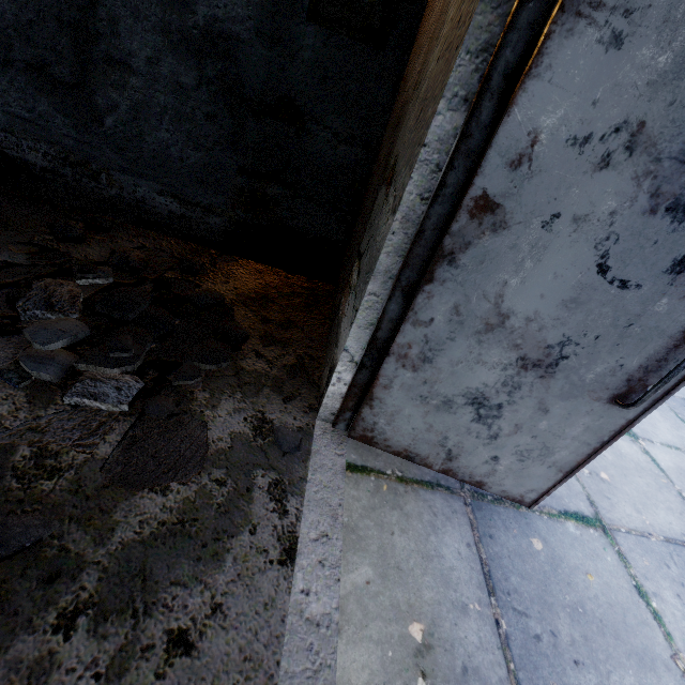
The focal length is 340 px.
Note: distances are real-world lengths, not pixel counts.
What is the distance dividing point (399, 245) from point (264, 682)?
1.63 meters

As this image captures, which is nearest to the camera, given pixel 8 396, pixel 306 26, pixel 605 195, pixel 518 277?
pixel 605 195

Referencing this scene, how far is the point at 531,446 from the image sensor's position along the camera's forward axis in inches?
70.2

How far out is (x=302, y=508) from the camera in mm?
1623

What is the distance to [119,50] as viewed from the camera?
251cm

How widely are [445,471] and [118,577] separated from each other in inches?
63.8

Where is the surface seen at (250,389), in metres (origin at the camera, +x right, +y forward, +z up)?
(-0.56, 2.11, -0.29)

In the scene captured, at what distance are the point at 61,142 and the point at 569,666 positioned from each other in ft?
15.7

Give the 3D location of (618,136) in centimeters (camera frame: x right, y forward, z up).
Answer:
(85, 106, 64)

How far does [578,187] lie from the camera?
45.3 inches

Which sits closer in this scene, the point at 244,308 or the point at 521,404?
the point at 521,404

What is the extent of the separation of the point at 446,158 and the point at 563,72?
1.25ft

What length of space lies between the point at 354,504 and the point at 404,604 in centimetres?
47

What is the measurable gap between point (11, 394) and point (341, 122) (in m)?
2.75

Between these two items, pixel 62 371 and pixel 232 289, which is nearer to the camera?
pixel 62 371

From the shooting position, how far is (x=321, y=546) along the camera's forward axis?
59.7 inches

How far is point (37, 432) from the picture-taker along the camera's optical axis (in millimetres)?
1524

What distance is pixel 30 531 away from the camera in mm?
1233

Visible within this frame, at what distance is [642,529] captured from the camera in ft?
7.57

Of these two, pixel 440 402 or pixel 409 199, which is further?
pixel 440 402

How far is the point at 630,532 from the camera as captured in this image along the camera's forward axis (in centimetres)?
225

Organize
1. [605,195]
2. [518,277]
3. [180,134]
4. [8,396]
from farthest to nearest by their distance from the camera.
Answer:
1. [180,134]
2. [8,396]
3. [518,277]
4. [605,195]

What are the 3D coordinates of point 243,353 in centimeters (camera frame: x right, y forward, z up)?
(-67, 233, -8)
